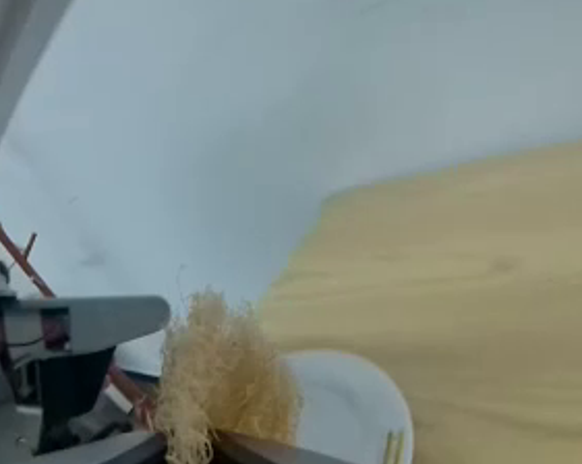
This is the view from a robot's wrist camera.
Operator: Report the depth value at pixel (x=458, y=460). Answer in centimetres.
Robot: 14.2 cm
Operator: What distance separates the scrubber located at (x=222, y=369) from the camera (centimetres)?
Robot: 10.4 cm
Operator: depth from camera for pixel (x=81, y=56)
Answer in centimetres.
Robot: 53.2 cm
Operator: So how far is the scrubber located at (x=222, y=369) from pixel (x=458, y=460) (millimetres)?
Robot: 143 mm
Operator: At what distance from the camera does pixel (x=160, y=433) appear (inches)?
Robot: 3.2 in
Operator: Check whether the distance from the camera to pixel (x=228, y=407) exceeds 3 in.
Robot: yes
